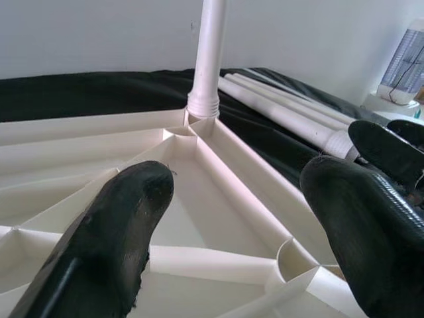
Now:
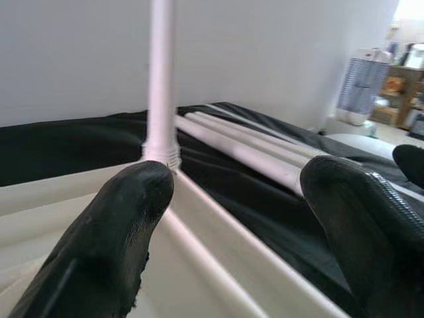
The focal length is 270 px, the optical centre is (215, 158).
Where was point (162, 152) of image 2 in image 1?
[205, 102]
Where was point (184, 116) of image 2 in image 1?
[224, 76]
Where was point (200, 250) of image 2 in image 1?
[233, 183]
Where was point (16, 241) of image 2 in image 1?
[86, 160]
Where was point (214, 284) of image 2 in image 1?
[243, 210]
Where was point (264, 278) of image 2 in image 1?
[286, 211]
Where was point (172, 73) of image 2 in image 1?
[220, 29]
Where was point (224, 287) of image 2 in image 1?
[251, 213]
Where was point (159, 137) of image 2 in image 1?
[204, 88]
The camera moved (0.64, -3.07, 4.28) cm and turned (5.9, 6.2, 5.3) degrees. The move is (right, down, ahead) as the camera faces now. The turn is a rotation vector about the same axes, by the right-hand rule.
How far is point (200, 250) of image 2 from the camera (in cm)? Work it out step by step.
Match in image 1: (233, 183)
Lens distortion: small
With the camera's turn undone = (233, 183) rotated by (-5.9, -6.2, -5.3) degrees = (207, 211)
Shift in y = 211 − 250 = -39 px
Pixels from centre = 211 − 158 = 53 px
Depth = (focal length × move down − pixels from centre × move ahead) / shift = (270 × (-3.07) − 53 × 4.28) / (-39) = (-828.9 − 226.84) / (-39) = -1055.74 / (-39) = 27.1 cm
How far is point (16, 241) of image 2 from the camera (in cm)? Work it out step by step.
Match in image 1: (86, 160)
Lens distortion: small
With the camera's turn undone = (86, 160) rotated by (-5.9, -6.2, -5.3) degrees = (49, 203)
Shift in y = 203 − 241 = -38 px
Pixels from centre = 203 − 158 = 45 px
Depth = (focal length × move down − pixels from centre × move ahead) / shift = (270 × (-3.07) − 45 × 4.28) / (-38) = (-828.9 − 192.6) / (-38) = -1021.5 / (-38) = 26.9 cm
